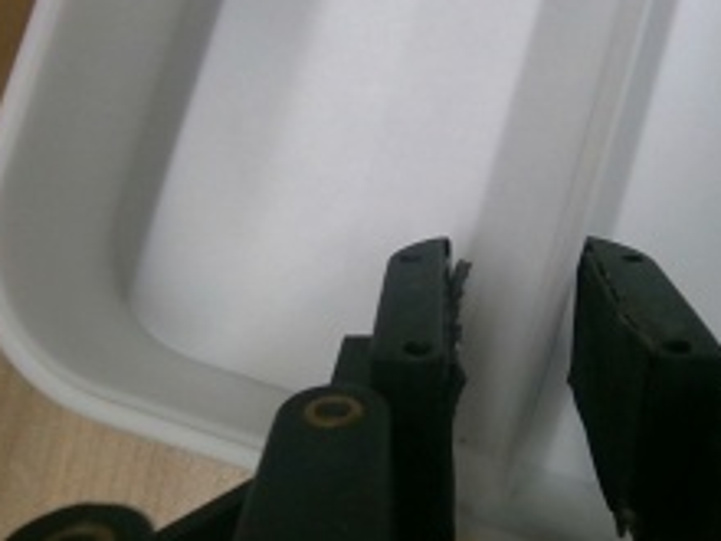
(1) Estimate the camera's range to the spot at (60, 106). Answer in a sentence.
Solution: Looking through the camera, the spot at (60, 106) is about 9.3 cm away.
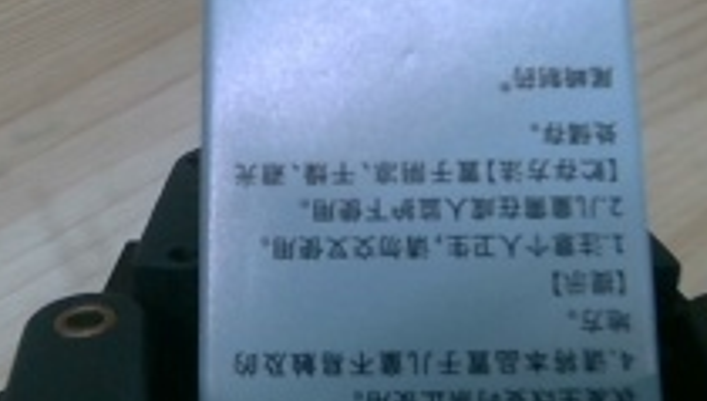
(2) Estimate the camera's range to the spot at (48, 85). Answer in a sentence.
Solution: Looking through the camera, the spot at (48, 85) is about 17.1 cm away.
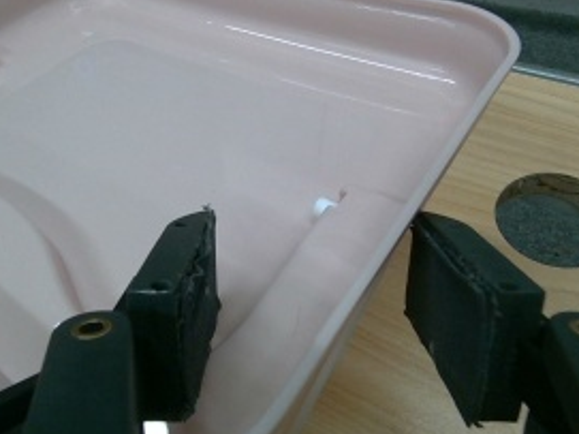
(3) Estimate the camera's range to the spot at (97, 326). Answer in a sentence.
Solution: Looking through the camera, the spot at (97, 326) is about 6.5 cm away.
